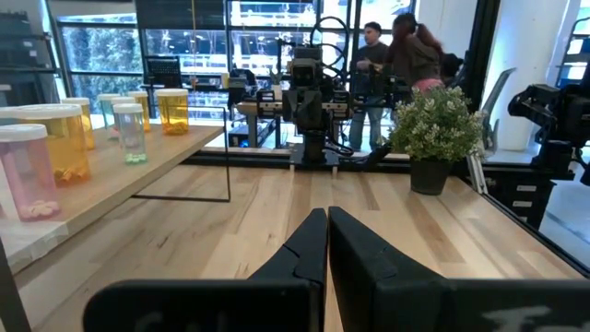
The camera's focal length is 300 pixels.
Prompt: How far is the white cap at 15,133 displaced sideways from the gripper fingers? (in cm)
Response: 18.9cm left

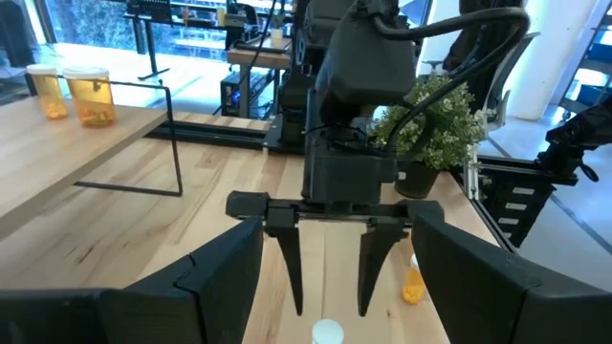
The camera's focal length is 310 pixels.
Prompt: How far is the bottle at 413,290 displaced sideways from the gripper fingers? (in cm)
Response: 11.3cm right

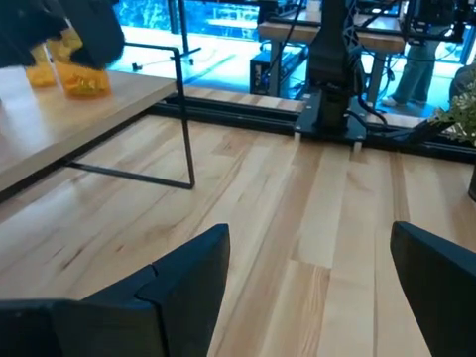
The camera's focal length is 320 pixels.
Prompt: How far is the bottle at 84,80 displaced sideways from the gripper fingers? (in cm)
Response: 19.0cm left

